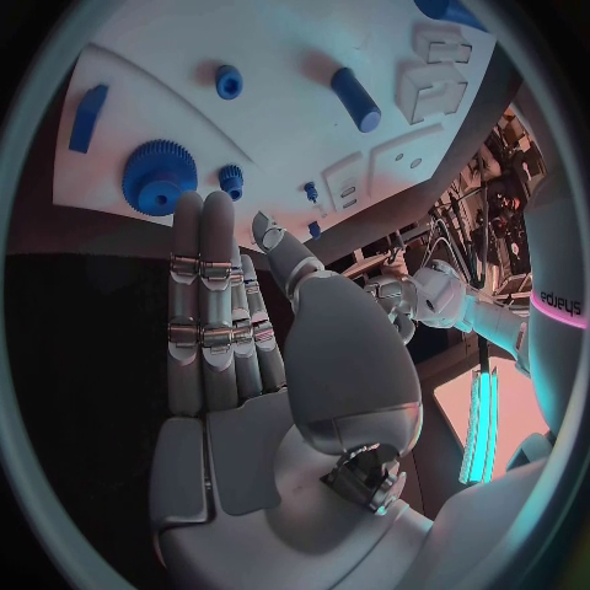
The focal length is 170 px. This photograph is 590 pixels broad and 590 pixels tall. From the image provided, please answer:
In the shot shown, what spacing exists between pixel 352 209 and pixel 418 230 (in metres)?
1.201

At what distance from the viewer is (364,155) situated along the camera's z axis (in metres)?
0.163

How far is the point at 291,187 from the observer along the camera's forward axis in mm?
183

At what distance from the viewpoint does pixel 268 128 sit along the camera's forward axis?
9.7 centimetres

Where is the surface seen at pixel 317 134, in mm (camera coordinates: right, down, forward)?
(24, -112, 118)

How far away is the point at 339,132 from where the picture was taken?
12.1 centimetres

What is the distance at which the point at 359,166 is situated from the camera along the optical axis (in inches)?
6.72

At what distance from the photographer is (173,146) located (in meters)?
0.079

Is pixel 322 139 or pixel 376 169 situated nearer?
pixel 322 139

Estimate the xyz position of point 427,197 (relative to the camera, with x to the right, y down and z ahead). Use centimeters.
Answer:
(38.7, -22.1, 34.3)

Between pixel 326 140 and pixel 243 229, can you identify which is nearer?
pixel 326 140

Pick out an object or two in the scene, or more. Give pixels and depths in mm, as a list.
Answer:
- gear (160,176): 81 mm

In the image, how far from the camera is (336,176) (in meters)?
0.177

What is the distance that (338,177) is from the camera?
0.595 feet

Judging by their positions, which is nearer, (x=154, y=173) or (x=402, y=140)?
(x=154, y=173)

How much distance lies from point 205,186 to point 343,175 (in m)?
0.157

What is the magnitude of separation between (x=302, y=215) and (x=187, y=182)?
0.188 metres

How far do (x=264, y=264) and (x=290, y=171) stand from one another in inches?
10.50
